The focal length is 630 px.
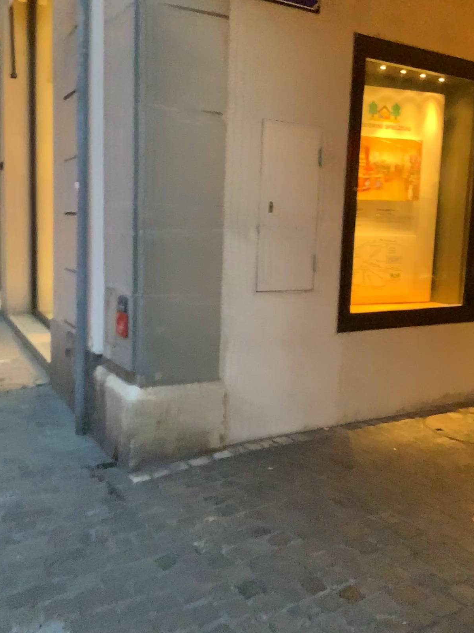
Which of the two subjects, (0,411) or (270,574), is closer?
(270,574)

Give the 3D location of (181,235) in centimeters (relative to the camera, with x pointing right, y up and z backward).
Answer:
(-27, 40, -308)

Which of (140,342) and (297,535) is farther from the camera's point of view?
(140,342)

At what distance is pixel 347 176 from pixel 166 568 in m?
2.29

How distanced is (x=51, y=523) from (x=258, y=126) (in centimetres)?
211

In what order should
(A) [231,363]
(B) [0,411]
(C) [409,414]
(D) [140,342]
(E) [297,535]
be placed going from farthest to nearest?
(C) [409,414]
(B) [0,411]
(A) [231,363]
(D) [140,342]
(E) [297,535]

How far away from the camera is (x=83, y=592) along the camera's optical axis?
209 cm

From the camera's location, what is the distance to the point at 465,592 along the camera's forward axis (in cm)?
210

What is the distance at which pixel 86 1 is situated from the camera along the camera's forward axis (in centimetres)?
323

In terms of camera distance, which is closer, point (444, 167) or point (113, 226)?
point (113, 226)

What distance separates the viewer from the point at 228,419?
340cm

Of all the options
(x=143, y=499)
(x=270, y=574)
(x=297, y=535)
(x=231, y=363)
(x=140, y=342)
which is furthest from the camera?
(x=231, y=363)

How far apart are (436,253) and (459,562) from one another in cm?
250

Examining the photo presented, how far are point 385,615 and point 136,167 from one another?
2.07 metres

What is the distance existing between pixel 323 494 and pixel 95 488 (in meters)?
1.02

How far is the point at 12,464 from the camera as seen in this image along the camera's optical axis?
3.09 m

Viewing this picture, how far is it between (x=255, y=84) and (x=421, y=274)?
1.92m

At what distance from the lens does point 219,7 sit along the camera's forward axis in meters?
2.99

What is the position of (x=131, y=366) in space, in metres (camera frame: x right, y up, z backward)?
(-0.52, -0.24, -3.08)

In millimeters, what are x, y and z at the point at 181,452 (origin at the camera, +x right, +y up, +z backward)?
(-283, -691, -3229)

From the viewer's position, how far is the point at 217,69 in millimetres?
3041

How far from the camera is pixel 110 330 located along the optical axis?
330 cm

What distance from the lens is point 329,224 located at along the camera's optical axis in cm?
354
